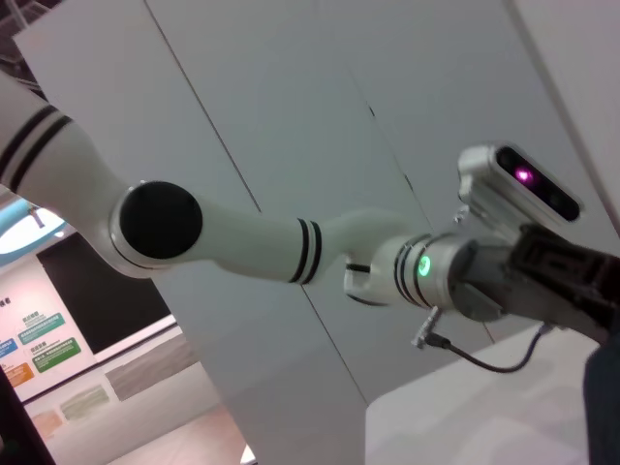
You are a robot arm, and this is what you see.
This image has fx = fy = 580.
Q1. Which one is deeper in the image, the surface at (x=332, y=306) or the lit ceiling fixture at (x=24, y=228)?
A1. The lit ceiling fixture at (x=24, y=228) is deeper.

Q2. How far does the lit ceiling fixture at (x=24, y=228) sit from the surface at (x=332, y=306), in m?
A2. 2.69 m

Q3. What's the camera's distance to the surface at (x=129, y=98), in m?
A3. Somewhere near 1.45 m.

